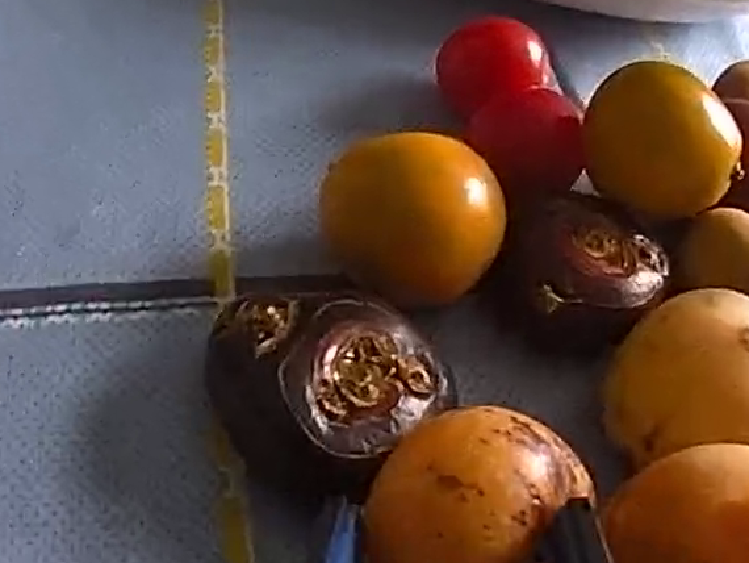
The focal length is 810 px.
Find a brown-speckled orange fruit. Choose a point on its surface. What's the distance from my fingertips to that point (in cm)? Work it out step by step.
Where the fingertips would meet: pixel (453, 538), depth ≈ 13.1 cm
Brown-speckled orange fruit: pixel (475, 516), depth ≈ 11.4 cm
Ahead = object depth - fingertip depth = 11.4 - 13.1 = -1.7 cm
Right of the fingertips ≈ 0.3 cm
Down from the fingertips ≈ -0.8 cm
Distance = sqrt(ahead^2 + right^2 + down^2) = sqrt((-1.7)^2 + 0.3^2 + (-0.8)^2) = 1.9 cm
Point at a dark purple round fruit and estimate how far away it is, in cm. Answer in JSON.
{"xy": [330, 388], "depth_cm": 13.9}
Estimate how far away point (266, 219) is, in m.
0.187
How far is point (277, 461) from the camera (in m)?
0.136
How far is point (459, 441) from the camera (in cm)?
12.1
